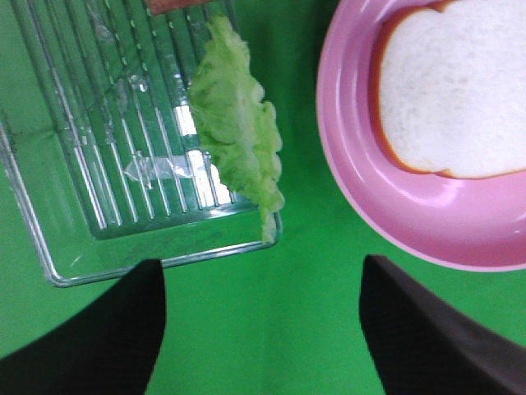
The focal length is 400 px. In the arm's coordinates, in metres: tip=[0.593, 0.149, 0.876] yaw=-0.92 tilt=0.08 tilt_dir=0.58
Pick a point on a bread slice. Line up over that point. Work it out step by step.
Bread slice: pixel (448, 78)
Spot straight below the gripper: (256, 169)
Offset right in the image ≈ 0.104 m
Offset up in the image ≈ 0.058 m
Image right, in the arm's axes = (cos(yaw), sin(yaw)) = (cos(-0.92), sin(-0.92)) = (0.606, -0.796)
Image up, in the arm's axes = (-sin(yaw), cos(yaw)) = (0.796, 0.606)
Move = offset right × image right + offset up × image up = 0.104 × (0.606, -0.796) + 0.058 × (0.796, 0.606) = (0.109, -0.048) m
New position = tip + move = (0.593, 0.149) + (0.109, -0.048) = (0.702, 0.101) m
Length of the move = √(0.109² + (-0.048)²) = 0.119 m
Lined up to begin with (within 0.02 m)? 0.119 ≥ 0.02, so no
